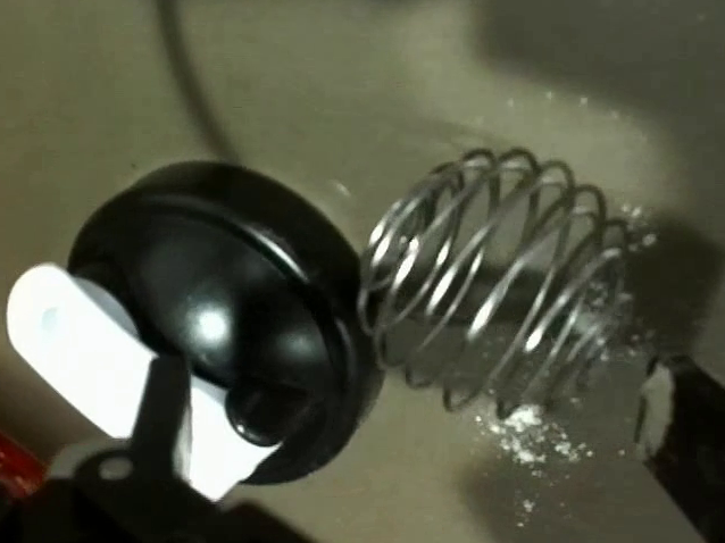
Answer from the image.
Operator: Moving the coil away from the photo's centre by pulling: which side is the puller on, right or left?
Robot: right
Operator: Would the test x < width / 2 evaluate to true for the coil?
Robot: no
